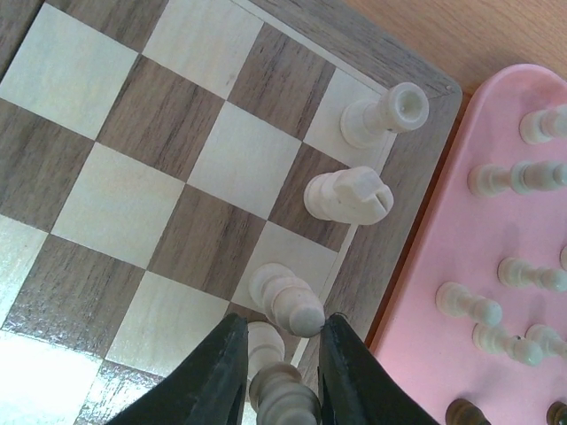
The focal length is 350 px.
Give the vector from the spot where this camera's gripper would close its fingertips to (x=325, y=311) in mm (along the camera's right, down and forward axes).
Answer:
(14, 3, 33)

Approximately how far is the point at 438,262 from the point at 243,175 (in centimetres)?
10.7

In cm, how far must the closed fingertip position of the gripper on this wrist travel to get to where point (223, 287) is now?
3.2

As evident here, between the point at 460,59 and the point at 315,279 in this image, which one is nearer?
the point at 315,279

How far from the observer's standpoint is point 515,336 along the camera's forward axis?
15.9cm

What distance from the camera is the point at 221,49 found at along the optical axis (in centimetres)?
11.4

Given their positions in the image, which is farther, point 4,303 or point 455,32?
point 455,32

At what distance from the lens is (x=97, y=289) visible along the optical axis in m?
0.11

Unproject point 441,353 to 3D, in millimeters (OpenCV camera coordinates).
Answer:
(78, 70, 170)

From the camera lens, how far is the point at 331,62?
0.12 metres

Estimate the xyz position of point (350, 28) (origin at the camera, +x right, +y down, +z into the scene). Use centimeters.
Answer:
(2.4, -6.7, 12.7)

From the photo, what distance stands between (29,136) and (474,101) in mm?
175

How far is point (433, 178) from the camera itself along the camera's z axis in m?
0.16

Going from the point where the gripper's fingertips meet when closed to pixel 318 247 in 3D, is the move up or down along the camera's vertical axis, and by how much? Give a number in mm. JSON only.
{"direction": "up", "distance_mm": 21}

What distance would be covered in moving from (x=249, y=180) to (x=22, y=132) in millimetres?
68

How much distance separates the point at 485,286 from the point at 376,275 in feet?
0.26

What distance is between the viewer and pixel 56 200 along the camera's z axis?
0.10 meters

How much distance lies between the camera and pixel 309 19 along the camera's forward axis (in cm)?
12.2

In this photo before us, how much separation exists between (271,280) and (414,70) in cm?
9.7

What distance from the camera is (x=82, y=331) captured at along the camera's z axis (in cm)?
10.6

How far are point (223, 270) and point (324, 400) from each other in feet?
0.17

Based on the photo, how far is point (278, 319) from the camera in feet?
0.31

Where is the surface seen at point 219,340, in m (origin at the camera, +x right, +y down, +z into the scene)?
(-0.014, 0.028, 0.076)

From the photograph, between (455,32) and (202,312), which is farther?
(455,32)

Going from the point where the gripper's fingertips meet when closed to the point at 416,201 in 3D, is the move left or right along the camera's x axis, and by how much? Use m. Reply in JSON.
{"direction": "right", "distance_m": 0.052}
